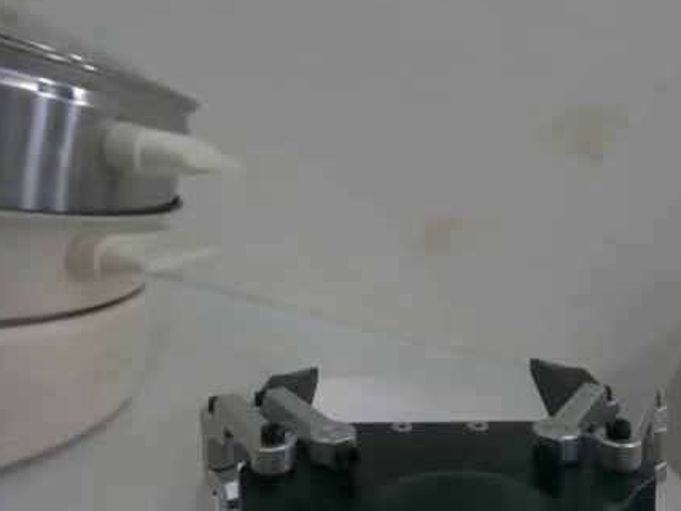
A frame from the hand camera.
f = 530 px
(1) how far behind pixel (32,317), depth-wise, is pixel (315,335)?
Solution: 33.7 centimeters
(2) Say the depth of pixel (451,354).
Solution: 67.6 centimeters
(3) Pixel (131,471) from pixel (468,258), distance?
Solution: 47.4 centimeters
